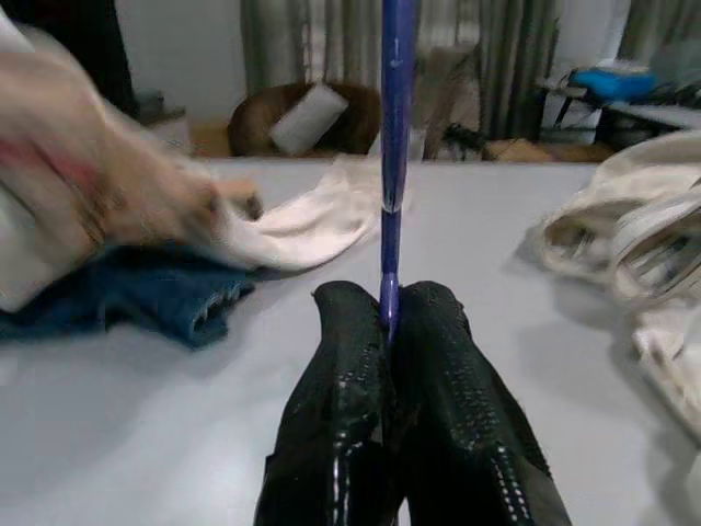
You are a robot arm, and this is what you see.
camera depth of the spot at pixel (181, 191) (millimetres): 304
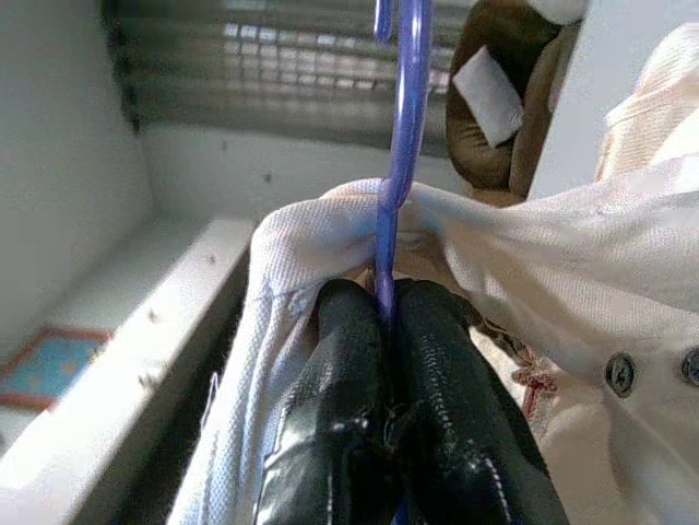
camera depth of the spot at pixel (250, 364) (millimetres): 83
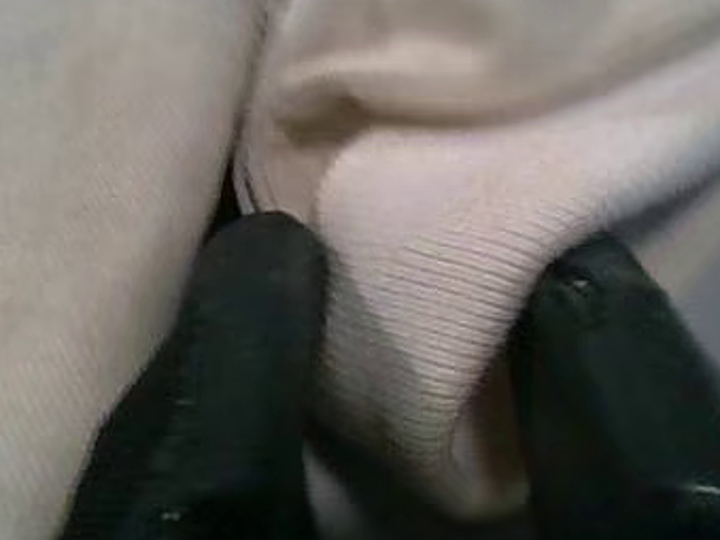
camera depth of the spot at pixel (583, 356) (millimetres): 70
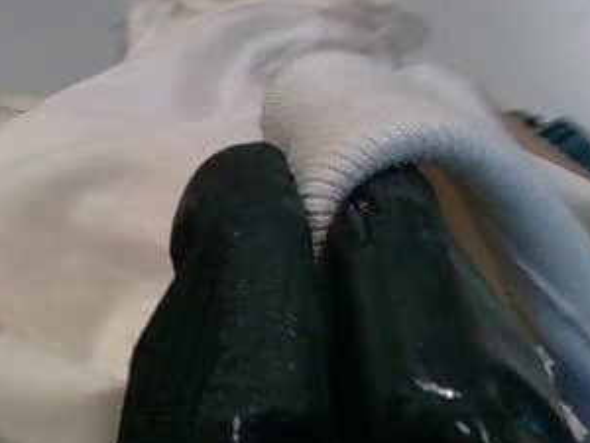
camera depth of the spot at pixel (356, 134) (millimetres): 81
